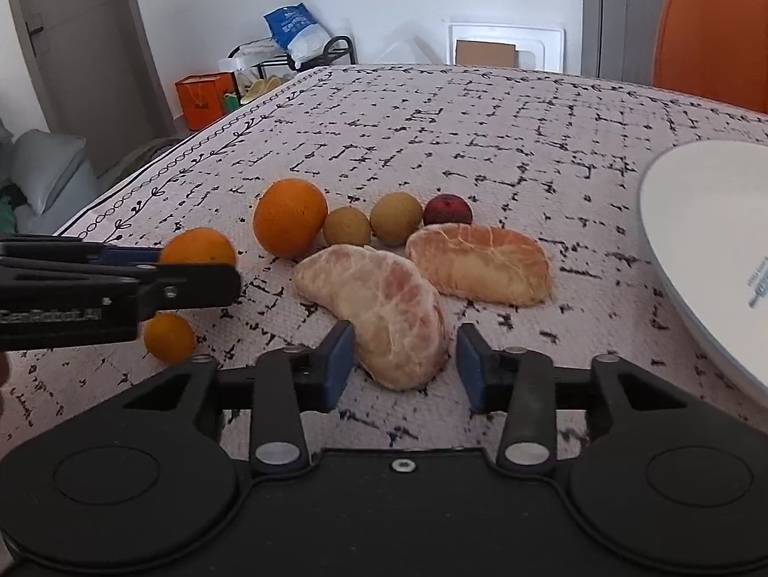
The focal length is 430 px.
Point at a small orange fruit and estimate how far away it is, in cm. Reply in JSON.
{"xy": [292, 211], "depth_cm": 21.0}
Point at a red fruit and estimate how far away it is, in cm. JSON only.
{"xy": [446, 209], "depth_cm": 21.8}
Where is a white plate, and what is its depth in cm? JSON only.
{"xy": [727, 211], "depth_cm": 19.5}
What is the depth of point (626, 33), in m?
1.290
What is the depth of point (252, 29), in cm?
198.3
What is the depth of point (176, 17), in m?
2.114
